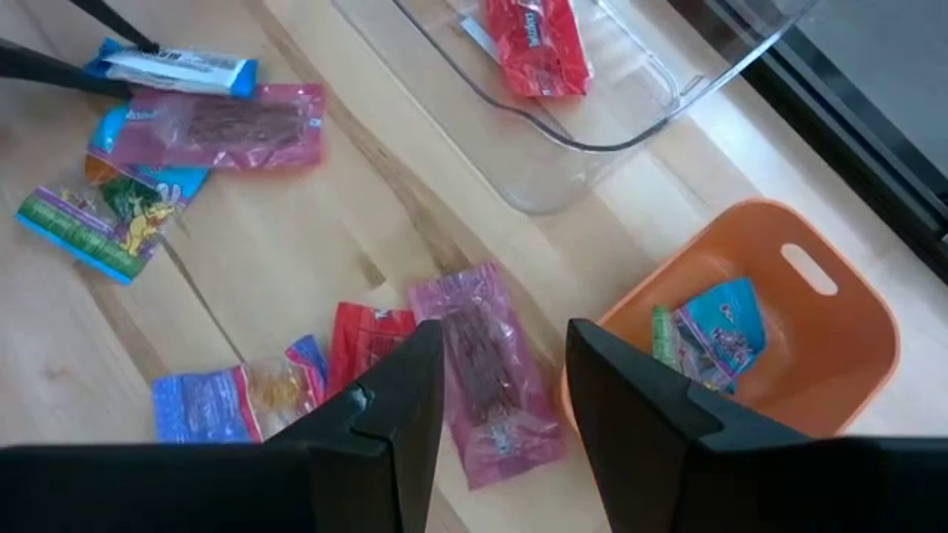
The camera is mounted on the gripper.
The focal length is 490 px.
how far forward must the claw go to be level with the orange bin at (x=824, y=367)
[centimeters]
about 11.9 cm
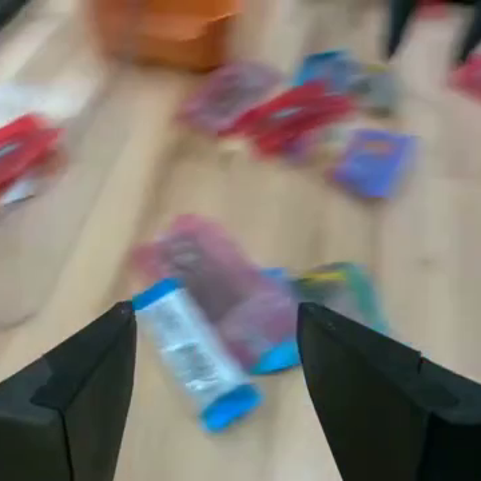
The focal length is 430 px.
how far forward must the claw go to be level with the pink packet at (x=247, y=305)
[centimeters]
about 14.9 cm
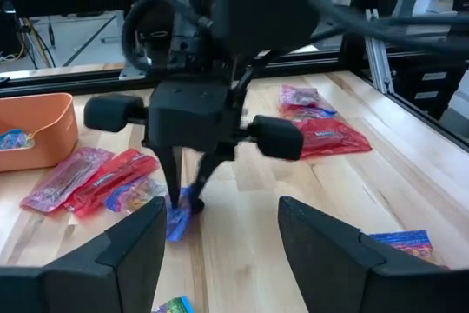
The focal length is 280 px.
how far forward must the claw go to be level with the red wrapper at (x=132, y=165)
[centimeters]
about 21.5 cm
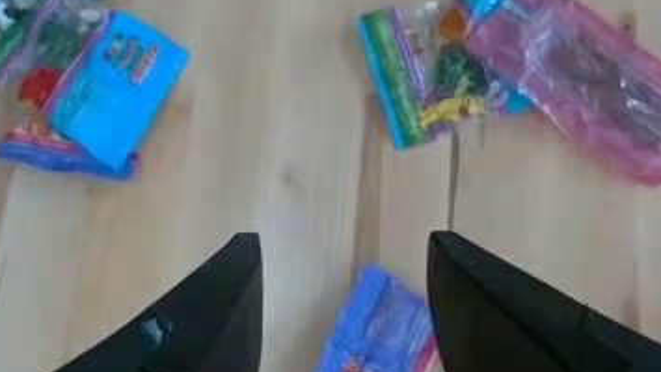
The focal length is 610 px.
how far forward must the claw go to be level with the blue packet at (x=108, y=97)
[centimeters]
about 19.5 cm
